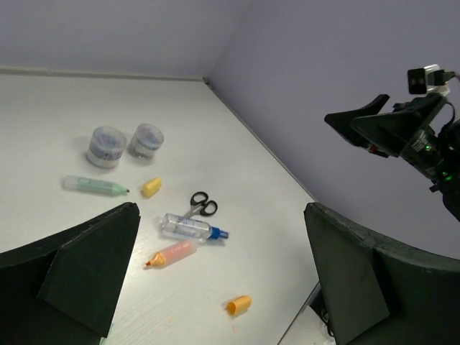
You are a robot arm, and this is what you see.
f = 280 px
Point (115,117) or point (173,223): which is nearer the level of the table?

point (115,117)

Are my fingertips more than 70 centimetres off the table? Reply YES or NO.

NO

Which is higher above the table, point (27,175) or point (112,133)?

point (112,133)

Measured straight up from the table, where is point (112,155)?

3.6 centimetres

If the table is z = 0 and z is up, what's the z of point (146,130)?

4.8 centimetres

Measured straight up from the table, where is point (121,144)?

4.8 centimetres

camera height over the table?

40.6 centimetres

